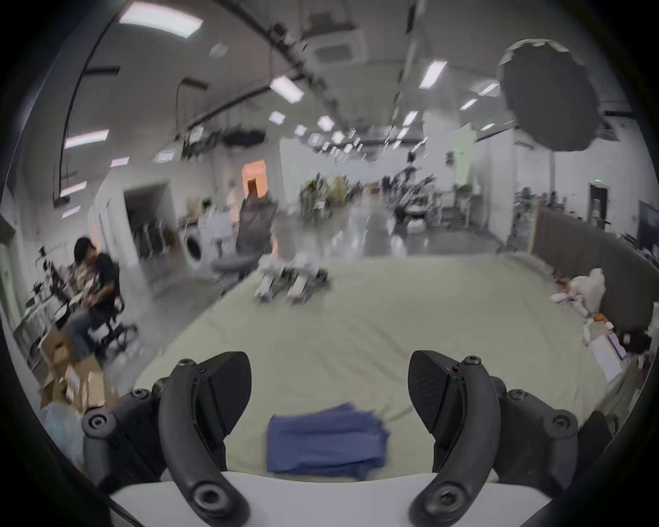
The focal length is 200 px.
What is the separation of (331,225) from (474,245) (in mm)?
3273

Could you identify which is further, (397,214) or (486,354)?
(397,214)

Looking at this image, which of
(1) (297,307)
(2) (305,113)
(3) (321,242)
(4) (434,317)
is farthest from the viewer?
(2) (305,113)

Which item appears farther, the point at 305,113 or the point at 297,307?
the point at 305,113

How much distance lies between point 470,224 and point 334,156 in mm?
5177

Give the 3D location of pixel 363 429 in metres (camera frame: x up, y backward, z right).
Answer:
(-0.320, -0.282, 0.065)

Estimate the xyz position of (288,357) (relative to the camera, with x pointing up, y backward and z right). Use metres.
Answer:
(-0.292, -0.552, -0.131)

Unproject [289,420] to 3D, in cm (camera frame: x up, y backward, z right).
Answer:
(-31.8, -30.5, -8.2)

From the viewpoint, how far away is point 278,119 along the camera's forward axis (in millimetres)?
5675

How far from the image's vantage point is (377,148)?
6177 mm

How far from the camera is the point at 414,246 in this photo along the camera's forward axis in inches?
106.80

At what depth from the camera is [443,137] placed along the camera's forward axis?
427.2cm

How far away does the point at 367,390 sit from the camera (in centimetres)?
41.5

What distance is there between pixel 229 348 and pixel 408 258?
104.5cm

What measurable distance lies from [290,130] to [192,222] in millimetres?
5782

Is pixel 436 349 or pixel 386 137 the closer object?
pixel 436 349

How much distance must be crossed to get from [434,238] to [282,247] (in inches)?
106.29

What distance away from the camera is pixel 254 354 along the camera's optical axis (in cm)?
57.0

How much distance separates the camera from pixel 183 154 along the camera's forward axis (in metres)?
4.975

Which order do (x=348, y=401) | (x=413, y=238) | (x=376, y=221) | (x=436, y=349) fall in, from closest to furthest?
1. (x=348, y=401)
2. (x=436, y=349)
3. (x=413, y=238)
4. (x=376, y=221)

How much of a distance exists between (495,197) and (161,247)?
898.4 cm

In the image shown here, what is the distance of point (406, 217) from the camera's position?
12.522 ft

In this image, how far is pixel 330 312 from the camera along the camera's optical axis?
0.751 meters
